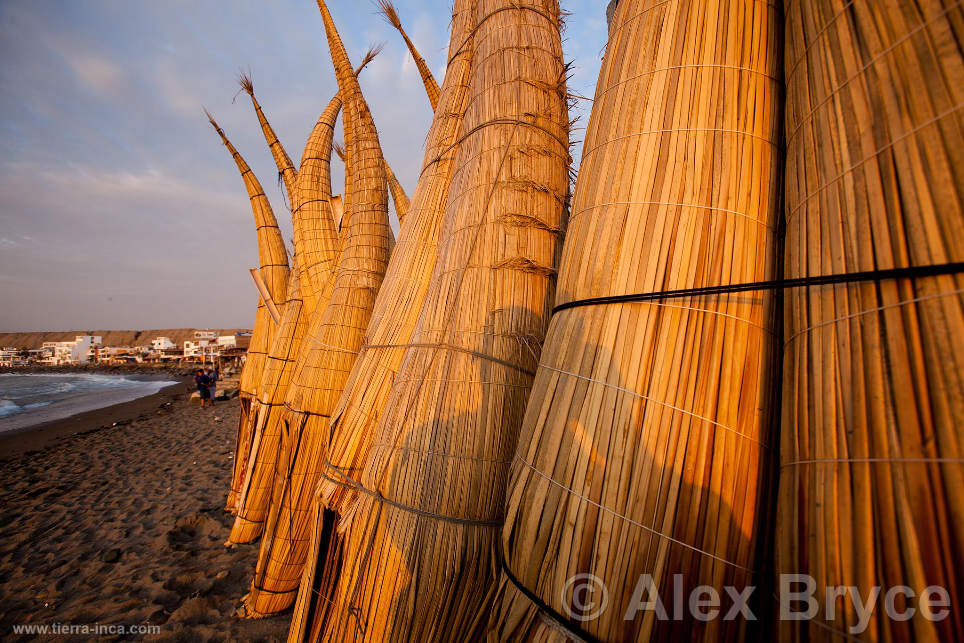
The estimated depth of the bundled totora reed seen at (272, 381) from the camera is 3.79 m.
